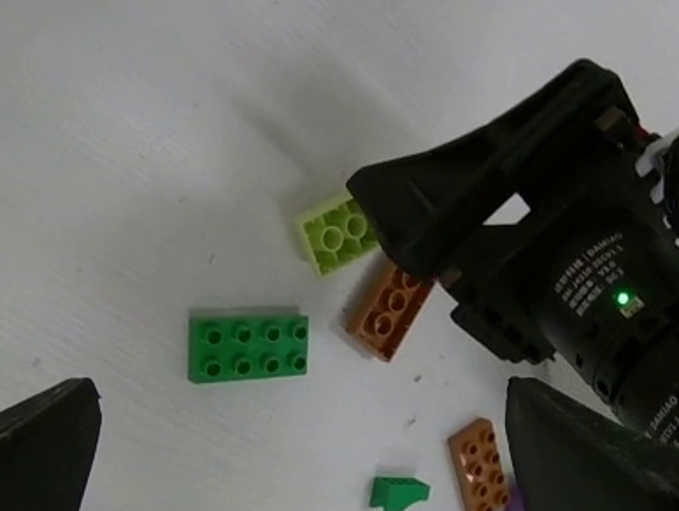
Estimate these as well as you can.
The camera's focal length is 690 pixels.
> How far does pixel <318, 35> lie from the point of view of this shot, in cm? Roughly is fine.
37
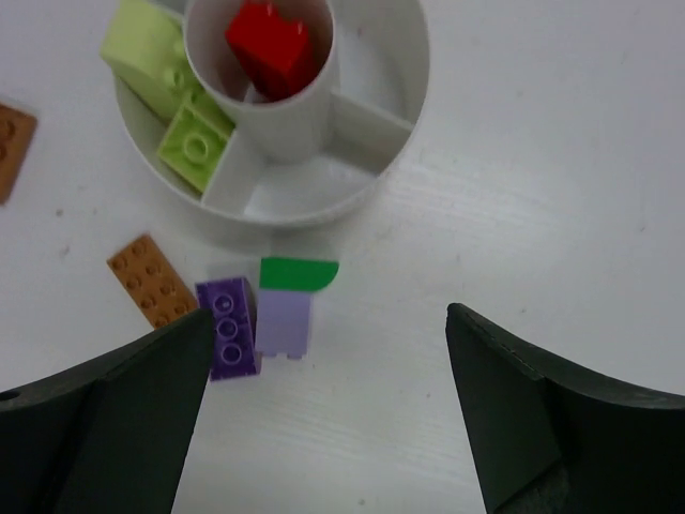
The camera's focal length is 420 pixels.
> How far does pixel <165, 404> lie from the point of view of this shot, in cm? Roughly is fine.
11
